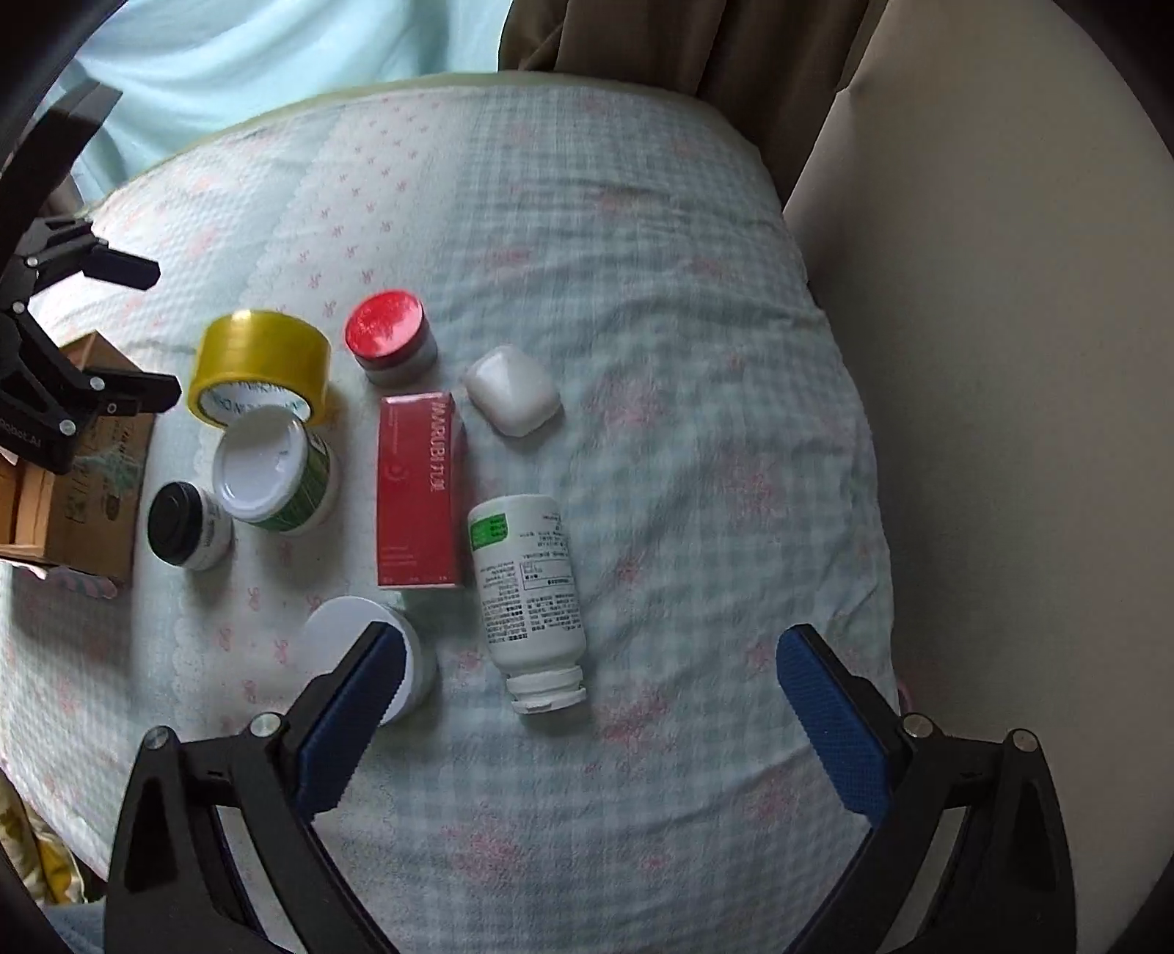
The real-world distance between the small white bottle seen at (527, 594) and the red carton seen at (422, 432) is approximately 102mm.
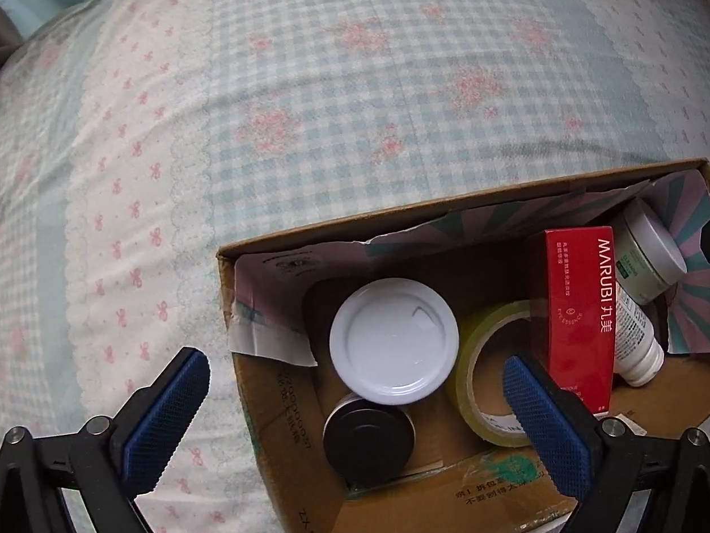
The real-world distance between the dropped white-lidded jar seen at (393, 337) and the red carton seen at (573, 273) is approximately 100mm.
